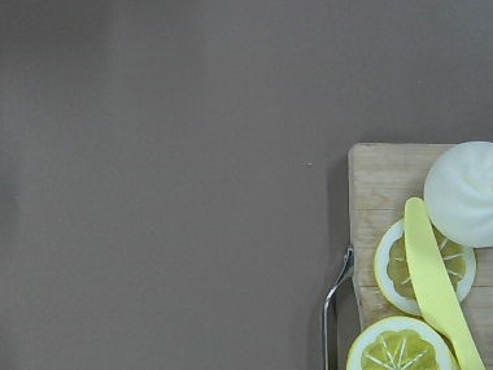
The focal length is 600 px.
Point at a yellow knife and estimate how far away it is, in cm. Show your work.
Pixel: (436, 299)
Edges: (424, 320), (459, 306)
Span in pixels = √((459 - 424)² + (320 - 306)²) = 38 px
True span ≈ 2.1 cm
Distance = focal length · true span / span in pixels = 600 · 2.1 / 38 = 33.2 cm
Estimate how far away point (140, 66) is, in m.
0.366
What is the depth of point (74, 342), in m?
0.339
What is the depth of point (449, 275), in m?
0.339
